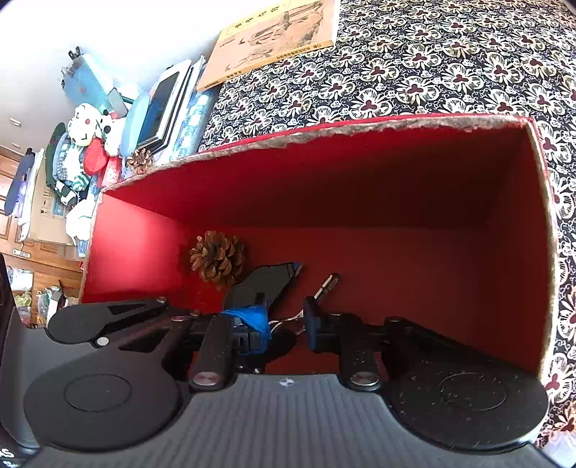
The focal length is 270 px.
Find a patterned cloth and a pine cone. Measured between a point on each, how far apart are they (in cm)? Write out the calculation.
Patterned cloth: pixel (399, 57), depth ~ 21.6 cm
Pine cone: pixel (219, 257), depth ~ 22.0 cm
Offset in the image plane ~ 26.6 cm
Depth offset = 22.0 - 21.6 = 0.4 cm
Distance = sqrt(offset in the image plane**2 + depth offset**2) = sqrt(26.6**2 + 0.4**2) = 26.6 cm
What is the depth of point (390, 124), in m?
0.078
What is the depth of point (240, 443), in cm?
3.7
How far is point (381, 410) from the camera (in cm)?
4.5
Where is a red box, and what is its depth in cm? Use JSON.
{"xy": [431, 216], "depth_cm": 14.7}
